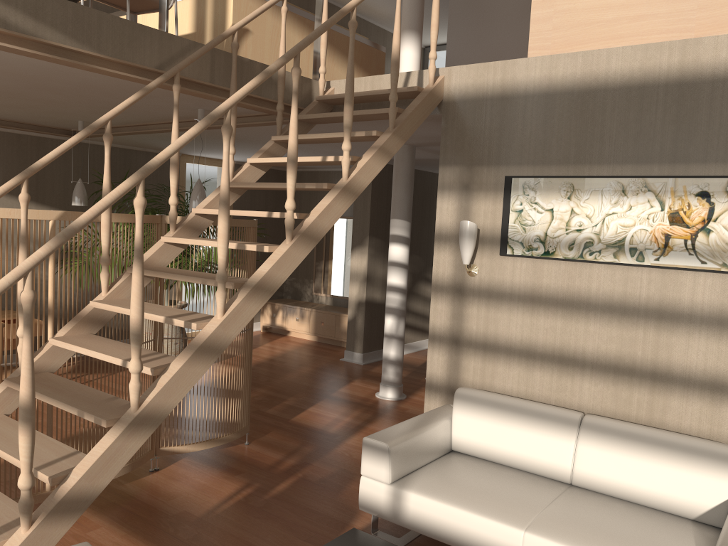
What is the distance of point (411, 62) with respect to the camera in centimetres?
577

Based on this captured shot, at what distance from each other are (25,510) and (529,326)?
277cm

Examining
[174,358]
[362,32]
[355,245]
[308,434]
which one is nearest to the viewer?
[174,358]

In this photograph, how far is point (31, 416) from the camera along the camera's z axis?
84.7 inches

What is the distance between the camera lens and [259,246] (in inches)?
122

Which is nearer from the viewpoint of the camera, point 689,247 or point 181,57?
point 689,247

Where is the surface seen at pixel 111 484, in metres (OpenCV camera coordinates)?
(-1.53, 1.28, 3.82)

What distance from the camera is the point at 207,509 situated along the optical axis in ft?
11.7

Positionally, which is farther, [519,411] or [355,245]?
[355,245]

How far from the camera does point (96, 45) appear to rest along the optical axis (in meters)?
3.32

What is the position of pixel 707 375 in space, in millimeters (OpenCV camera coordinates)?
(1777, 531, 3259)

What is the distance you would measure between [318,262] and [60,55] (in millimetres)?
6103

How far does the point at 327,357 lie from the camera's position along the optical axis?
25.2ft

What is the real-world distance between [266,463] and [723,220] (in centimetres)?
313

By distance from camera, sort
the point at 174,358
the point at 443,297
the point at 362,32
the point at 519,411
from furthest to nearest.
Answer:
the point at 362,32 > the point at 443,297 > the point at 519,411 > the point at 174,358

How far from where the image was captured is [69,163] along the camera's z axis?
6799 mm

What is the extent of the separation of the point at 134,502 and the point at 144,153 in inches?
195

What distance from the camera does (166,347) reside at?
633 centimetres

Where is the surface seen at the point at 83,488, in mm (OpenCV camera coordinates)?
(-1034, 796, 2325)

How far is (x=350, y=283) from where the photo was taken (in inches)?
296

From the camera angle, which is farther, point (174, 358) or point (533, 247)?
point (533, 247)

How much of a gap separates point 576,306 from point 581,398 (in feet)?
1.75

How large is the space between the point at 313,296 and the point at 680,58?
21.7ft
